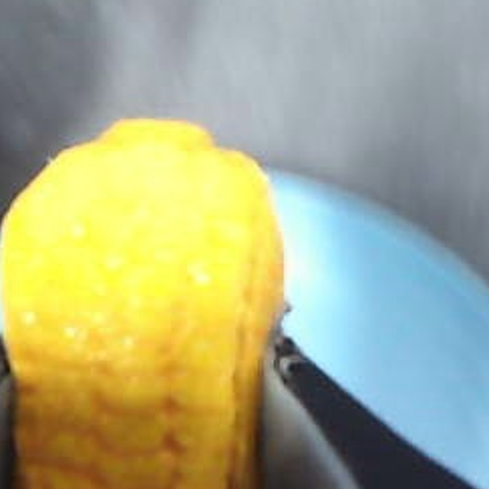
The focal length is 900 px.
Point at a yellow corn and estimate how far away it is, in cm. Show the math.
Pixel: (143, 252)
Opposite edges: (17, 393), (258, 393)
Size in the image = 258 − 17 = 241 px
Physical size ≈ 2.9 cm
Depth = focal length × physical size ÷ size in the image = 900 × 2.9 ÷ 241 = 10.8 cm
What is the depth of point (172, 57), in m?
0.332
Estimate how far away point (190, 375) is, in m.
0.103
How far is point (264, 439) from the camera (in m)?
0.117
